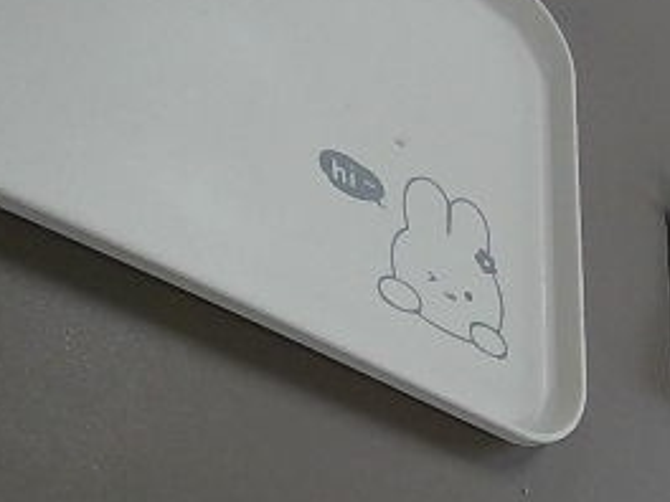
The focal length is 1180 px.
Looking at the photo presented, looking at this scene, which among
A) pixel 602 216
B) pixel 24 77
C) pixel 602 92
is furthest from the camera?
pixel 602 92

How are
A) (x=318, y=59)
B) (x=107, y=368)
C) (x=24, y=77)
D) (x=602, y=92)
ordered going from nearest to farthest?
(x=107, y=368), (x=24, y=77), (x=318, y=59), (x=602, y=92)

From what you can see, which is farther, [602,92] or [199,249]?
[602,92]

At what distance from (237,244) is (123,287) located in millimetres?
45

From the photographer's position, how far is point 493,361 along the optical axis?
1.357 ft

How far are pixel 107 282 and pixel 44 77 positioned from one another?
0.209 ft

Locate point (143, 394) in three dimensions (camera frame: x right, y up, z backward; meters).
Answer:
(-0.052, -0.039, -0.320)

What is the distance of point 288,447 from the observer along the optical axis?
1.121 feet

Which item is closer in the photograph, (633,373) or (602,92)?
(633,373)

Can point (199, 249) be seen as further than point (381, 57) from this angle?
No

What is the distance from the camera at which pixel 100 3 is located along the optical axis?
37.4 centimetres

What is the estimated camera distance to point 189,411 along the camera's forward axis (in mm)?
326

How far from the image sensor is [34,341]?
30.7 centimetres

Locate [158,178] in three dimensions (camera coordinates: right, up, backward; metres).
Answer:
(-0.052, 0.021, -0.356)

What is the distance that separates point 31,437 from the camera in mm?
294

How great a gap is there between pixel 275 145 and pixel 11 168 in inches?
3.80

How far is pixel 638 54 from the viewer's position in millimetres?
589

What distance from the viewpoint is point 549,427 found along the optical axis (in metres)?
0.41

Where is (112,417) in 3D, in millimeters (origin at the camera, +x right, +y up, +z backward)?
(-58, -44, -311)

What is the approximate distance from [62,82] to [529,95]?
22.5 cm

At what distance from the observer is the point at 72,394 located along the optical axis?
30.6cm

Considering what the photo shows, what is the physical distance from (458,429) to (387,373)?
4.2cm

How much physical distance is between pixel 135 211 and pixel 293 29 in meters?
0.11
